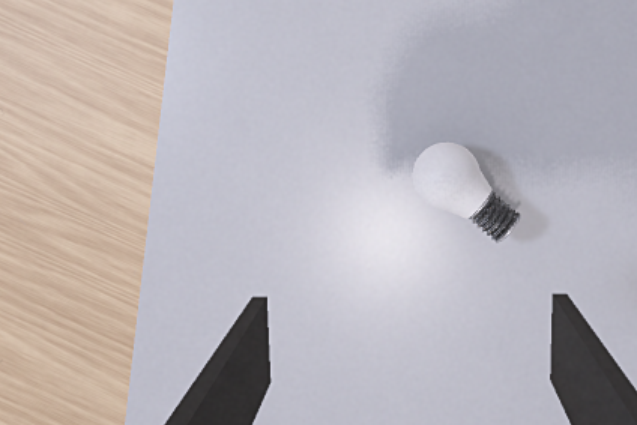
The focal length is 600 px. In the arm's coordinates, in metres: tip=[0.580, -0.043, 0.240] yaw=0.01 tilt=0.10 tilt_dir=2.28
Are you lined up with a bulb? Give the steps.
Bulb: pixel (461, 189)
Going straight down, the gripper lands at: (428, 220)
Gap right in the image ≈ 0.015 m
Gap up in the image ≈ 0.018 m
Image right, in the arm's axes = (cos(yaw), sin(yaw)) = (cos(0.01), sin(0.01)) = (1.000, 0.010)
Image up, in the arm's axes = (-sin(yaw), cos(yaw)) = (-0.010, 1.000)
Move = gap right · image right + gap up · image up = 0.015 · (1.000, 0.010) + 0.018 · (-0.010, 1.000) = (0.015, 0.018) m
New position = tip + move = (0.580, -0.043) + (0.015, 0.018) = (0.595, -0.025) m
Distance to move = √(0.015² + 0.018²) = 0.023 m
Lined up (within 0.02 m)? 0.023 ≥ 0.02, so no
